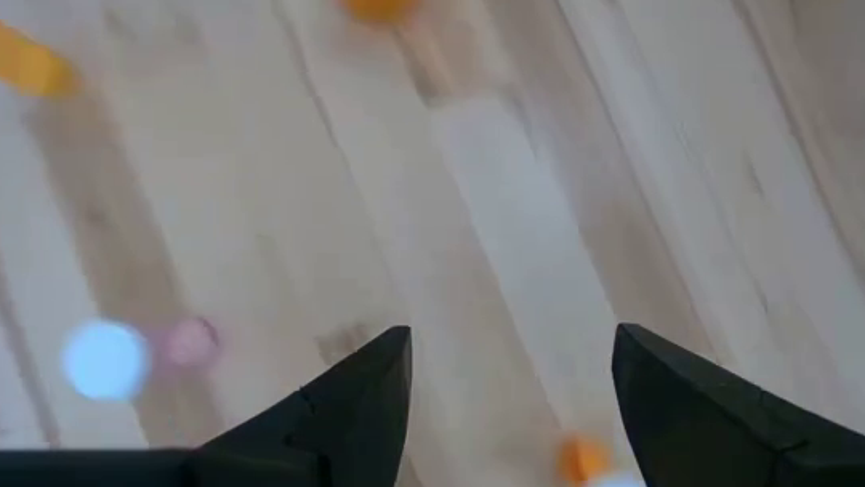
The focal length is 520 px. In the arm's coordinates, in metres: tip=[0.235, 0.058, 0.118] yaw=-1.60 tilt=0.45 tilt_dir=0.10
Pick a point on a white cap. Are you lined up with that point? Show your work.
White cap: pixel (104, 358)
Going straight down, the gripper lands at: (507, 328)
Error right in the image ≈ -0.140 m
Error up in the image ≈ -0.009 m
Image right, in the arm's axes = (cos(yaw), sin(yaw)) = (cos(-1.60), sin(-1.60)) = (-0.029, -1.000)
Image up, in the arm's axes = (-sin(yaw), cos(yaw)) = (1.000, -0.029)
Move = error right · image right + error up · image up = -0.140 · (-0.029, -1.000) + (-0.009) · (1.000, -0.029) = (-0.005, 0.140) m
Target = tip + move = (0.235, 0.058) + (-0.005, 0.140) = (0.230, 0.198) m
Length of the move = √((-0.005)² + 0.140²) = 0.140 m
Lined up (within 0.02 m)? 0.140 ≥ 0.02, so no
